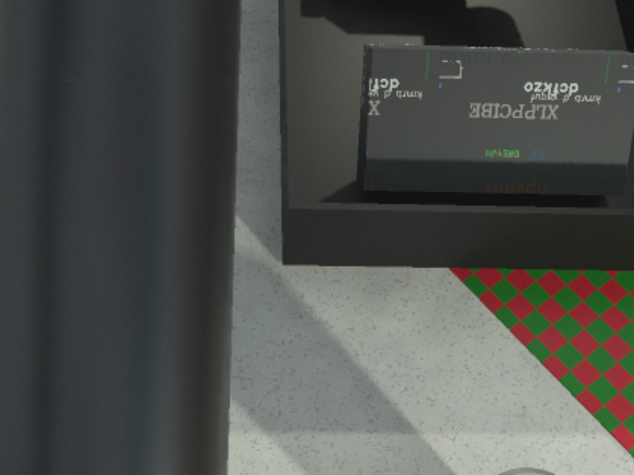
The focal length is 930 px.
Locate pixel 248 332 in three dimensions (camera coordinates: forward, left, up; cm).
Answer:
(64.6, 4.8, -6.6)

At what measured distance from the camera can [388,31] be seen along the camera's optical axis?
0.80 metres

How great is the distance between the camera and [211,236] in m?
0.24

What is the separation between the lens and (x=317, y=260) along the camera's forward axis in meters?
0.67

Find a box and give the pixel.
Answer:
(497, 120)

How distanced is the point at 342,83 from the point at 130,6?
0.54 metres

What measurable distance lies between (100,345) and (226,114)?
0.236 ft

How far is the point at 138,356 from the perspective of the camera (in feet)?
0.73

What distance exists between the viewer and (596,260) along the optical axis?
2.241 ft

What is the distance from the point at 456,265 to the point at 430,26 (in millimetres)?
234

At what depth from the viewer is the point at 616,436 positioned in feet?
2.06

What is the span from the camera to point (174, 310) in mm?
229

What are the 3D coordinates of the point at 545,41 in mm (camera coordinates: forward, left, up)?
(806, -193, 165)

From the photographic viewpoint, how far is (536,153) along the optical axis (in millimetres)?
681
